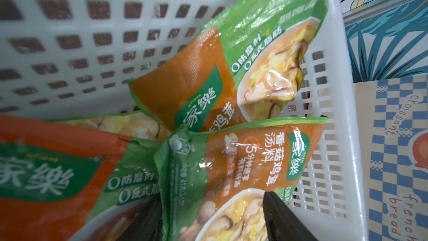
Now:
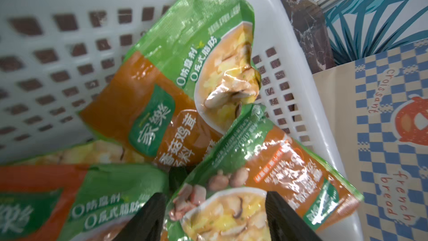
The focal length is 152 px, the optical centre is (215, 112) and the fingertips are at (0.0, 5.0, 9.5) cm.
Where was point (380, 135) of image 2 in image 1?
[395, 157]
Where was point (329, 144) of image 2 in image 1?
[356, 157]
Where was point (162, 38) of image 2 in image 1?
[239, 17]
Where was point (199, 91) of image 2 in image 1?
[244, 82]
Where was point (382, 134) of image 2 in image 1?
[397, 156]
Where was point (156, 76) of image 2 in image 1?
[218, 57]
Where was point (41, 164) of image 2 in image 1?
[80, 126]
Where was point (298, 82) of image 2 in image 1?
[339, 90]
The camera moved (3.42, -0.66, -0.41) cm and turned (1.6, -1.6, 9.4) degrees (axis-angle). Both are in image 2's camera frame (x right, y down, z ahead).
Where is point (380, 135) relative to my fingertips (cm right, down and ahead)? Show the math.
Same point in image 1: (395, 157)
Lens distortion: small
With the camera's turn undone = (395, 157) rotated by (-1.6, 1.6, -9.4) degrees = (412, 132)
Parallax in x = 412 - 380 = 32 px
Pixels from centre = 412 - 215 = 197 px
Depth = (focal length · move right - pixels from centre · move ahead) / parallax = (152 · 3.42 - 197 · (-0.41)) / 32 = (519.84 - (-80.77)) / 32 = 600.61 / 32 = 18.8 cm
Right of the camera ≈ 20.6 cm
Down from the camera ≈ 2.7 cm
Offset = (right, down, depth) - fingertips = (20.6, 2.7, 18.8) - (0.0, 5.0, 9.5) = (20.6, -2.3, 9.3) cm
Would closing now pinch that exact spot? no
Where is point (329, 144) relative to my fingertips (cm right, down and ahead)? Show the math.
Same point in image 1: (356, 157)
Lens distortion: small
With the camera's turn undone = (356, 157) rotated by (-1.6, 1.6, -9.4) degrees = (371, 138)
Parallax in x = 371 - 329 = 42 px
Pixels from centre = 371 - 215 = 156 px
Depth = (focal length · move right - pixels from centre · move ahead) / parallax = (152 · 3.42 - 156 · (-0.41)) / 42 = (519.84 - (-63.96)) / 42 = 583.8 / 42 = 13.9 cm
Right of the camera = (x - centre x) · depth / focal length = (329 - 215) · 13.9 / 152 = 10.4 cm
Down from the camera = (y - centre y) · depth / focal length = (144 - 112) · 13.9 / 152 = 2.9 cm
Offset = (right, down, depth) - fingertips = (10.4, 2.9, 13.9) - (0.0, 5.0, 9.5) = (10.4, -2.1, 4.4) cm
Would closing now pinch that exact spot? no
